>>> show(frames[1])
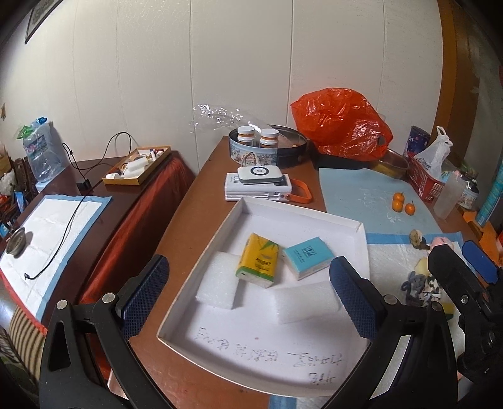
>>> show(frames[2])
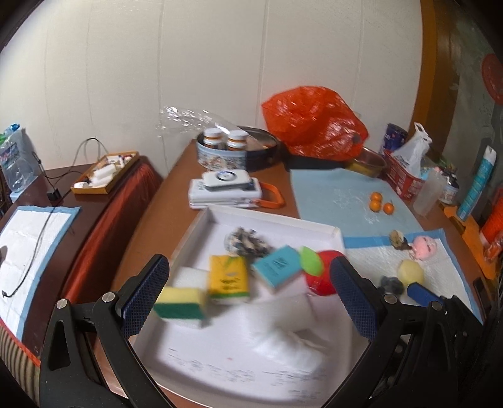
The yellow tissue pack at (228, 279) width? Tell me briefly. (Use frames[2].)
About 2.2 inches across.
